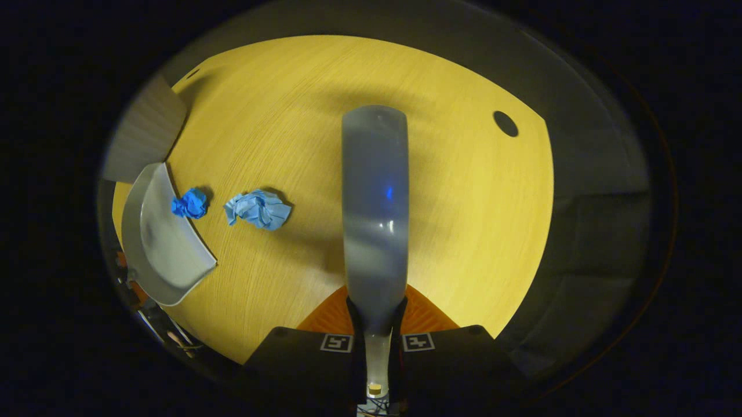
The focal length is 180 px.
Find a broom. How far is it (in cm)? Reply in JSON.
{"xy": [374, 202], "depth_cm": 8.8}
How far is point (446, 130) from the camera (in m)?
0.183
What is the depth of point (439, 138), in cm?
18.1
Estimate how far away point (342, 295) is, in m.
0.115
